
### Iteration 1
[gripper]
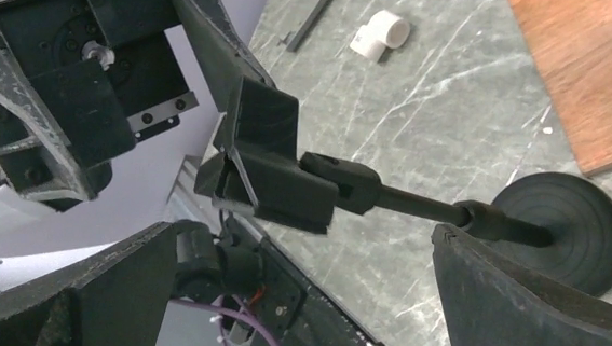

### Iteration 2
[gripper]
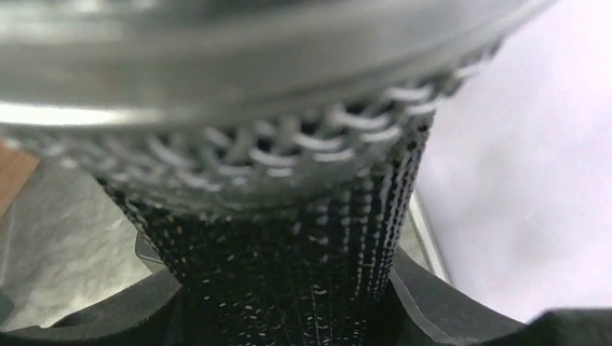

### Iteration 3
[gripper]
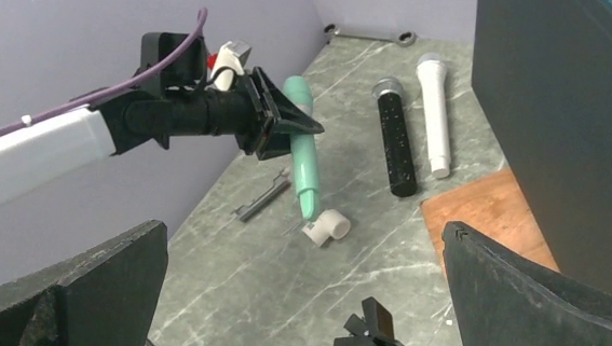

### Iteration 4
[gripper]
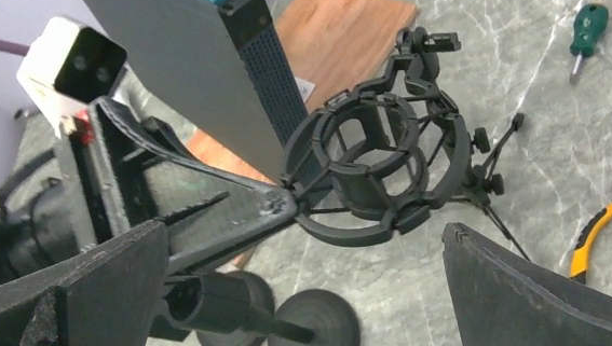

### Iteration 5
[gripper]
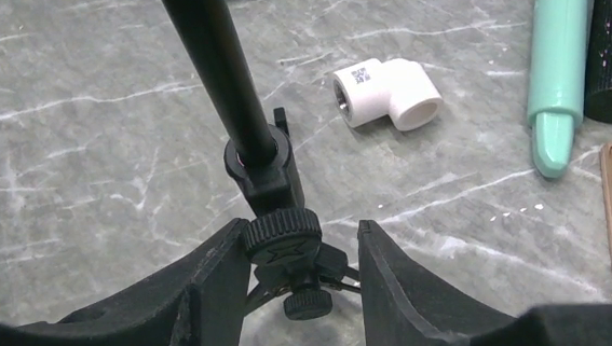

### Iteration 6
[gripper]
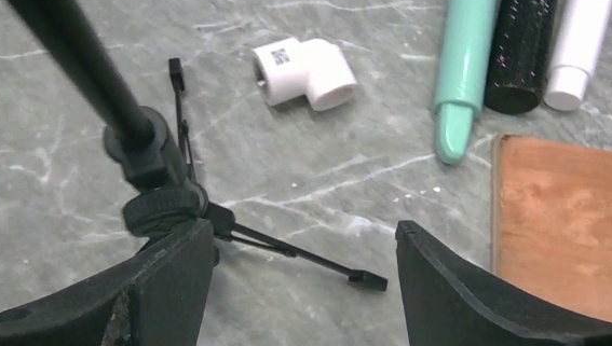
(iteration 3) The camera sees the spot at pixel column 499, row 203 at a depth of 59.2 cm.
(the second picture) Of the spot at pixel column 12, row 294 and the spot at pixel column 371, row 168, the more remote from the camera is the spot at pixel column 12, row 294.
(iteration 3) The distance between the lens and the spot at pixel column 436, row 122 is 69.4 cm.
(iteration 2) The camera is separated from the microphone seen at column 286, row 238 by 6.7 cm.
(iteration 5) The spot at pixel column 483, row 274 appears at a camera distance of 26.3 cm.
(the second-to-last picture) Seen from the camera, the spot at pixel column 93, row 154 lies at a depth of 32.5 cm.
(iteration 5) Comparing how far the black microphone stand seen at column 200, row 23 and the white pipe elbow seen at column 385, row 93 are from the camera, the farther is the white pipe elbow.
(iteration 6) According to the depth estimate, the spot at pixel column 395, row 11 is 35.1 cm from the camera.
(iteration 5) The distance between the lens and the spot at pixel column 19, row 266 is 29.3 cm.
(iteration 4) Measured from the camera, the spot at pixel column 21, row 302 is 8.3 cm away.
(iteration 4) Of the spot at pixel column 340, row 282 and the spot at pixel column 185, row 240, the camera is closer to the spot at pixel column 185, row 240.
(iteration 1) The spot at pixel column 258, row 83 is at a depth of 19.1 cm.
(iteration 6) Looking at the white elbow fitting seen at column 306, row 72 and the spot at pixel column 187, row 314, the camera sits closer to the spot at pixel column 187, row 314.
